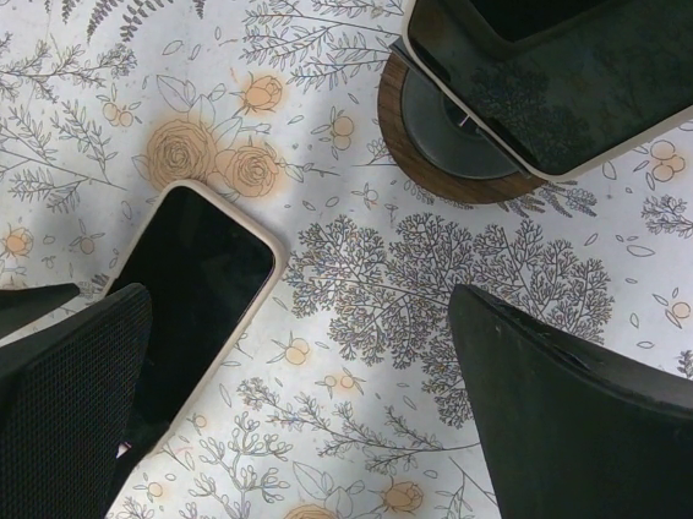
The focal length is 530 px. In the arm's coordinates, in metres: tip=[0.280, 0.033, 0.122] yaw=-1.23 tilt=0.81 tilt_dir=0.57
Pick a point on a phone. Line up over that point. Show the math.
Phone: at (206, 258)
Going straight down, the gripper lands at: (359, 245)
Gap right in the image ≈ -0.077 m
Gap up in the image ≈ -0.008 m
Image right, in the arm's axes = (cos(yaw), sin(yaw)) = (cos(-1.23), sin(-1.23)) = (0.334, -0.942)
Image up, in the arm's axes = (-sin(yaw), cos(yaw)) = (0.942, 0.334)
Move = gap right × image right + gap up × image up = -0.077 × (0.334, -0.942) + (-0.008) × (0.942, 0.334) = (-0.033, 0.070) m
Target = tip + move = (0.280, 0.033) + (-0.033, 0.070) = (0.247, 0.103) m
Distance to move = √((-0.033)² + 0.070²) = 0.077 m
Lined up to begin with (within 0.02 m)? 0.077 ≥ 0.02, so no
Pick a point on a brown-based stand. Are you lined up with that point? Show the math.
Brown-based stand: at (469, 191)
Going straight down, the gripper lands at: (359, 245)
Gap right in the image ≈ 0.052 m
Gap up in the image ≈ 0.026 m
Image right, in the arm's axes = (cos(yaw), sin(yaw)) = (cos(-1.23), sin(-1.23)) = (0.334, -0.942)
Image up, in the arm's axes = (-sin(yaw), cos(yaw)) = (0.942, 0.334)
Move = gap right × image right + gap up × image up = 0.052 × (0.334, -0.942) + 0.026 × (0.942, 0.334) = (0.042, -0.040) m
Target = tip + move = (0.280, 0.033) + (0.042, -0.040) = (0.322, -0.007) m
Distance to move = √(0.042² + (-0.040)²) = 0.058 m
Lined up (within 0.02 m)? 0.058 ≥ 0.02, so no
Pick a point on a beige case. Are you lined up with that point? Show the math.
Beige case: at (192, 185)
Going straight down, the gripper lands at: (359, 245)
Gap right in the image ≈ -0.084 m
Gap up in the image ≈ 0.030 m
Image right, in the arm's axes = (cos(yaw), sin(yaw)) = (cos(-1.23), sin(-1.23)) = (0.334, -0.942)
Image up, in the arm's axes = (-sin(yaw), cos(yaw)) = (0.942, 0.334)
Move = gap right × image right + gap up × image up = -0.084 × (0.334, -0.942) + 0.030 × (0.942, 0.334) = (0.000, 0.089) m
Target = tip + move = (0.280, 0.033) + (0.000, 0.089) = (0.280, 0.122) m
Distance to move = √(0.000² + 0.089²) = 0.089 m
Lined up (within 0.02 m)? 0.089 ≥ 0.02, so no
